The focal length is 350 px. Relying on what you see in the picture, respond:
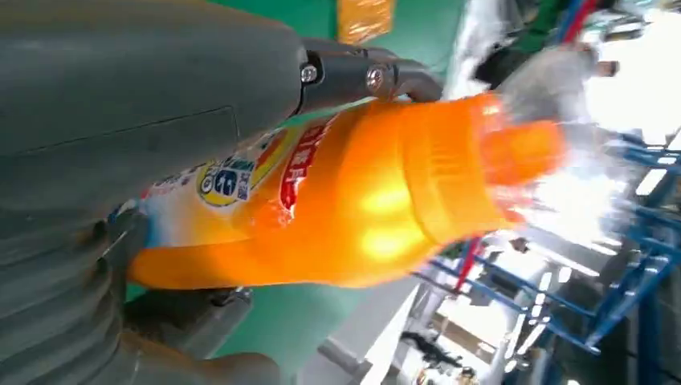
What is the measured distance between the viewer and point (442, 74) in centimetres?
82.7

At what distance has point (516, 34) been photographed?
105.5cm
